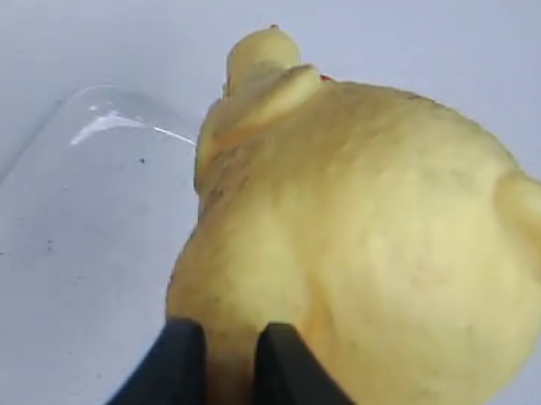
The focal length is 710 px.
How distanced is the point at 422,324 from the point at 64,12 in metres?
0.460

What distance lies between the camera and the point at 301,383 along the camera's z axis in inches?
3.66

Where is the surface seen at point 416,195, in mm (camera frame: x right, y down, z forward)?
(27, -1, 137)

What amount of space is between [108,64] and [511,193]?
0.416 metres

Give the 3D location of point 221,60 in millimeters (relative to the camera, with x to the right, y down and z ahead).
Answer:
(-36, -106, 534)

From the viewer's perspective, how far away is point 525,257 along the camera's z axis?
0.470 feet

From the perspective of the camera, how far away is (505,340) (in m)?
0.139

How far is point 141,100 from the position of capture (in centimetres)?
50.4

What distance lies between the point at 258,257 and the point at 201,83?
405 mm

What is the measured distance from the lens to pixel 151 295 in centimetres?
44.8

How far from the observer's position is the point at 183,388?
91mm

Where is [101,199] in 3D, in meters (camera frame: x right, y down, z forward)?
(-0.112, -0.002, 0.467)

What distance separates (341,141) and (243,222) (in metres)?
0.026

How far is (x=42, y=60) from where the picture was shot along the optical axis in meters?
0.504

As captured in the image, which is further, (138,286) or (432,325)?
(138,286)

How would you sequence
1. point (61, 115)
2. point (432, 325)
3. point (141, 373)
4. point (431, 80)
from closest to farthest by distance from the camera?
point (141, 373) → point (432, 325) → point (61, 115) → point (431, 80)

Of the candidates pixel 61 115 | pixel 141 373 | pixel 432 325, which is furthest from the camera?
pixel 61 115

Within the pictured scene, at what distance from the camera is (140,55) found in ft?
1.712

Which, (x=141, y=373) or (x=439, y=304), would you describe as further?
(x=439, y=304)

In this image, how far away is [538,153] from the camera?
0.552 meters

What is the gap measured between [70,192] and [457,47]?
32.2 centimetres

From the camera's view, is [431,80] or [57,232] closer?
[57,232]
